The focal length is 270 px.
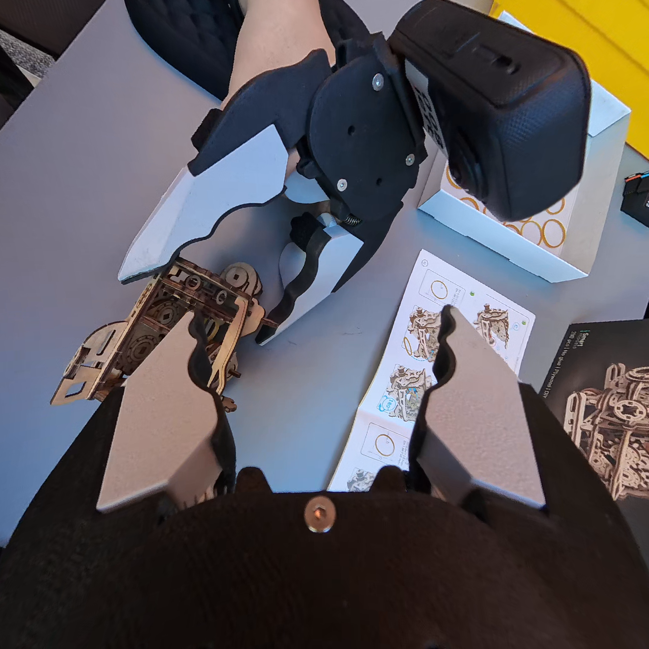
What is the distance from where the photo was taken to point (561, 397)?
0.250 m

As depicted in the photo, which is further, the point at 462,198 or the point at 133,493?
the point at 462,198

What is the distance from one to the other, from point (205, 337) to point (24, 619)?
0.307 ft

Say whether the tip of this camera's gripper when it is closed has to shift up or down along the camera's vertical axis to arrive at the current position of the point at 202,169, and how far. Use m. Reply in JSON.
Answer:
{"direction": "up", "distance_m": 0.051}

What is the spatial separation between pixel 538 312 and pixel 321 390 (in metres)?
0.236

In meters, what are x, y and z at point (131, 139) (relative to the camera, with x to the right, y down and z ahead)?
(-0.140, -0.134, 0.197)

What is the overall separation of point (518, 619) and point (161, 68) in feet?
1.059

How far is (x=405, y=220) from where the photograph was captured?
246 mm

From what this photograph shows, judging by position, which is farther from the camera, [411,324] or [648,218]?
[648,218]

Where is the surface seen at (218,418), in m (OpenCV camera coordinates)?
(-0.028, 0.025, 0.073)

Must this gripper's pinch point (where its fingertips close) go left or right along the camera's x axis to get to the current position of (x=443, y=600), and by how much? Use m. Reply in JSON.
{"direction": "right", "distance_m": 0.019}

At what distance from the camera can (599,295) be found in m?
0.297

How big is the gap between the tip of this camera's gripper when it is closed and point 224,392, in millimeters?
110

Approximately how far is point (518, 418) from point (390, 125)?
136 mm

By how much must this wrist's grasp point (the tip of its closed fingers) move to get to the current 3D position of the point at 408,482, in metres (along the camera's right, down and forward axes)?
(0.072, 0.145, 0.074)

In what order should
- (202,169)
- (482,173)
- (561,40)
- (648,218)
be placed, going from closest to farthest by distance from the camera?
(482,173) < (202,169) < (561,40) < (648,218)

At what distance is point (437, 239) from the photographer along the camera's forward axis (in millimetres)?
254

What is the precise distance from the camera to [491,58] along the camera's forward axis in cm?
7.7

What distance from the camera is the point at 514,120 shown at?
0.227 ft

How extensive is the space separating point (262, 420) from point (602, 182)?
15.73 inches

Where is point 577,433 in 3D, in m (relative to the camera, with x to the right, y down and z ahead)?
(0.207, 0.089, 0.222)

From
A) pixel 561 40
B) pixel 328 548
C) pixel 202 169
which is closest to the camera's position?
pixel 328 548

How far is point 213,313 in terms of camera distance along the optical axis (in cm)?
14.6

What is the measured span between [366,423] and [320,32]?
258mm

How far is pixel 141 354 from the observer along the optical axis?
5.66 inches

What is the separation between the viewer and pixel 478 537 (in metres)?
0.047

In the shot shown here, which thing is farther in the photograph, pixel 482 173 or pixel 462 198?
pixel 462 198
